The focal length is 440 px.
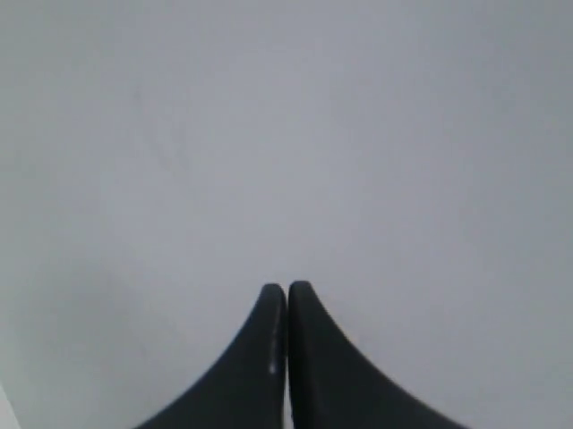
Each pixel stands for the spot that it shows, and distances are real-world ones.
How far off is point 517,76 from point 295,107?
0.663 feet

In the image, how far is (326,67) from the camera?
40.3cm

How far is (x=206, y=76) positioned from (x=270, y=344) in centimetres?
35.3

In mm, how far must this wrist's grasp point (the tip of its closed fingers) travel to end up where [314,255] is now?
277

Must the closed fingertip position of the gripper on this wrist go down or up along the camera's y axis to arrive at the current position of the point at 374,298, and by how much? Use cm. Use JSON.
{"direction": "down", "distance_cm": 5.9}

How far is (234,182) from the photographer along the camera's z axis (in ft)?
1.303

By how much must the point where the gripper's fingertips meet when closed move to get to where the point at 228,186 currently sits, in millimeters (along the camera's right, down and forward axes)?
(-49, -41, 277)

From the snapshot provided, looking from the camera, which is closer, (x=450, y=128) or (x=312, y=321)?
(x=312, y=321)

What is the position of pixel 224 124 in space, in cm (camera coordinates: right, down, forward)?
(-5.4, -6.5, 40.1)

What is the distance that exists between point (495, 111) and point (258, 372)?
39.6 centimetres

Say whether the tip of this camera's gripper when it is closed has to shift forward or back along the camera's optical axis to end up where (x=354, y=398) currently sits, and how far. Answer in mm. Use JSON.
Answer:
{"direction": "back", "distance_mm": 53}

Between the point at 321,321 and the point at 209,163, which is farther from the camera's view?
the point at 209,163

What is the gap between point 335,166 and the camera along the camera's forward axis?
15.71 inches

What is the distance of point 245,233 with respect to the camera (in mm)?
394

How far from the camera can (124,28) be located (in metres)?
0.404

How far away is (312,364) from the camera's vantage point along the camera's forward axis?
0.255 feet

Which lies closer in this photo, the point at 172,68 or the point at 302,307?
the point at 302,307

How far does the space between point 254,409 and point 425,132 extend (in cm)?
37.3

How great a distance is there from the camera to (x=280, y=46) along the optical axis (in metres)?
0.404

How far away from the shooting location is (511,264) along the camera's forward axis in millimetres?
395

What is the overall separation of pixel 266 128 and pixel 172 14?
0.441 ft

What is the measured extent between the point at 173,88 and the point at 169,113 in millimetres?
23

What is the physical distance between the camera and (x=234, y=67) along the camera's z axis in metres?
0.404

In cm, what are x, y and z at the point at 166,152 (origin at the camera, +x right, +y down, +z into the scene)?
(-10.6, -3.9, 39.8)

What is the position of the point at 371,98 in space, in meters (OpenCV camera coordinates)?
(0.079, -0.089, 0.402)
